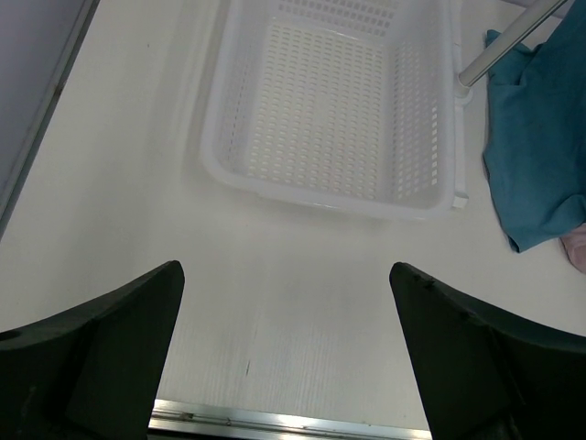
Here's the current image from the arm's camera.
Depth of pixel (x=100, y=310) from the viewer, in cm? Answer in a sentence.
Along the camera's viewing axis, pixel (x=100, y=310) is 9.1 cm out.
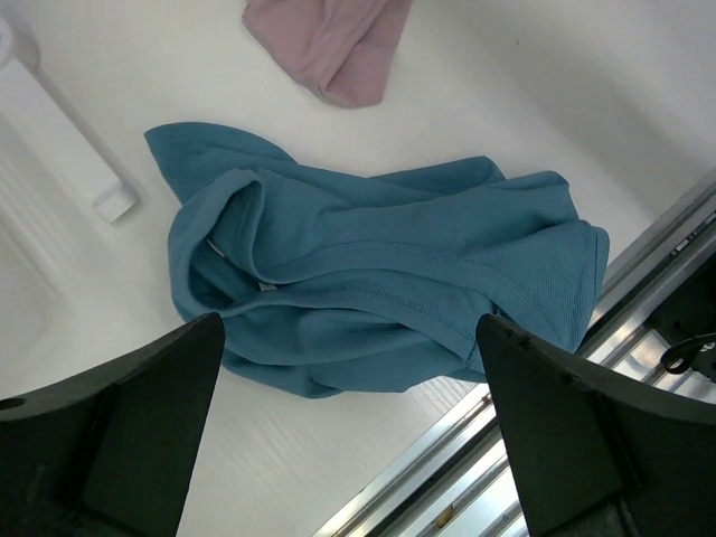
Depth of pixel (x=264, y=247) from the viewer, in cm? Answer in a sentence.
Along the camera's viewing axis, pixel (x=264, y=247) is 30.6 cm out.
